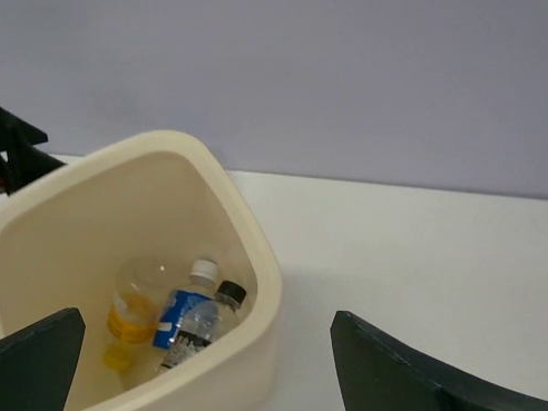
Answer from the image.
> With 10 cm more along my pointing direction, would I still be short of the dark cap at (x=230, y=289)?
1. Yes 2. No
1
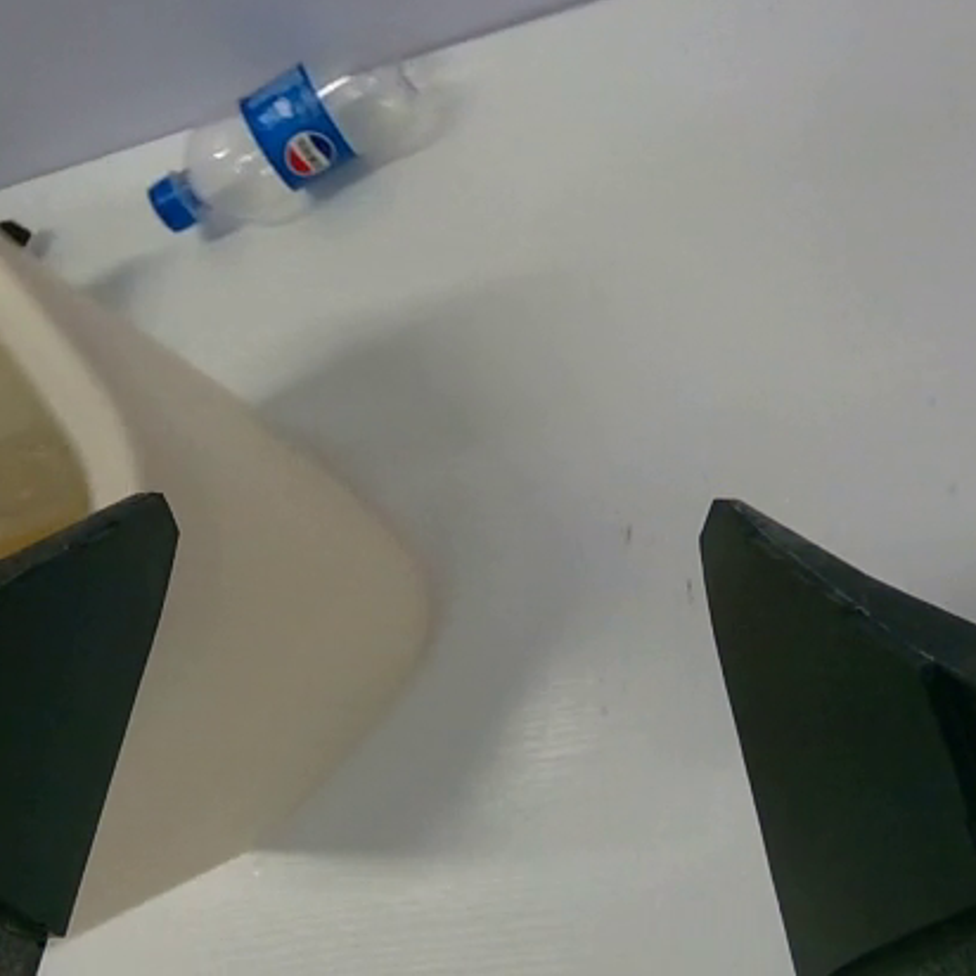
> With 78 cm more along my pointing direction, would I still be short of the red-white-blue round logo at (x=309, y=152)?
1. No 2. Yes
1
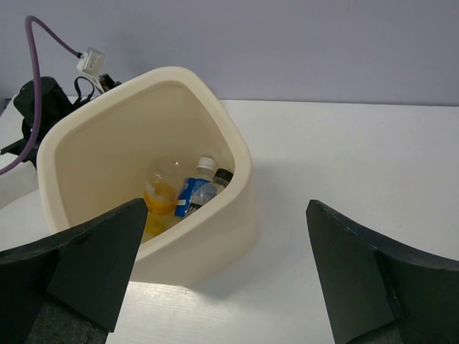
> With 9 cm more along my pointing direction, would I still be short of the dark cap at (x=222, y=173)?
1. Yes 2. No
1
